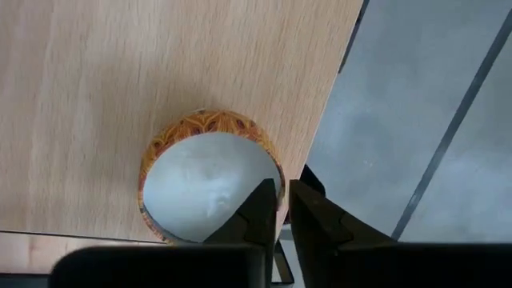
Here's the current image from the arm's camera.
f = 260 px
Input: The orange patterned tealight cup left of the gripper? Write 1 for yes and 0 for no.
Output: 1
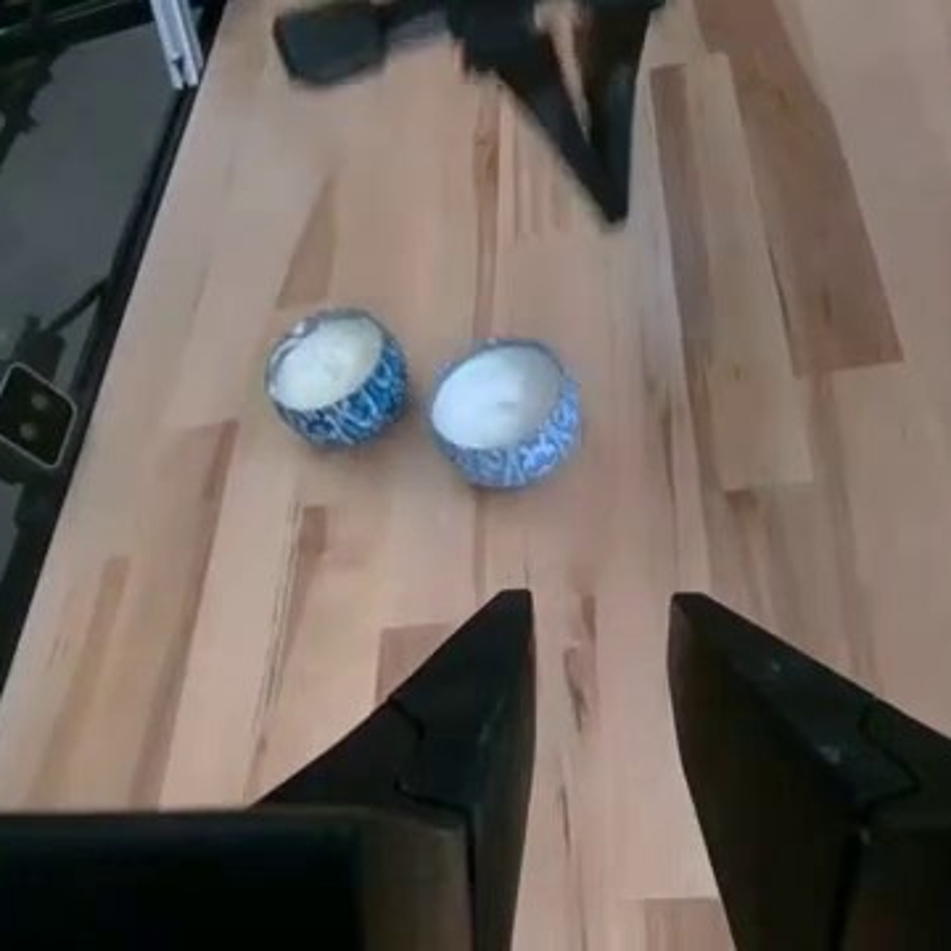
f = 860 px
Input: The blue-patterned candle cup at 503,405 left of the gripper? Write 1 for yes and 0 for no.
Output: 1
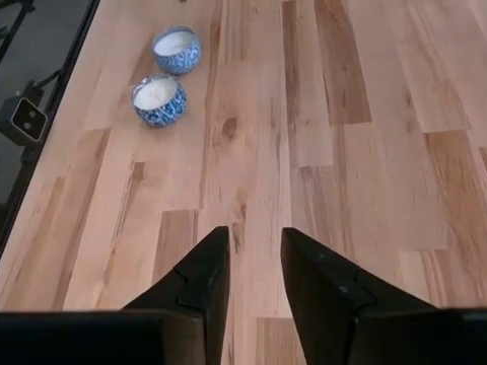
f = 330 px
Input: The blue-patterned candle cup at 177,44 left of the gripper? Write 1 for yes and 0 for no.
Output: 1
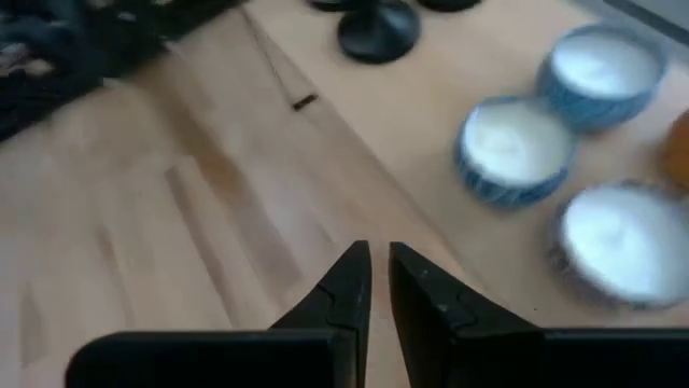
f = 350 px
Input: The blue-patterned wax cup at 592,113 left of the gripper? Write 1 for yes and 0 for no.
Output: 0
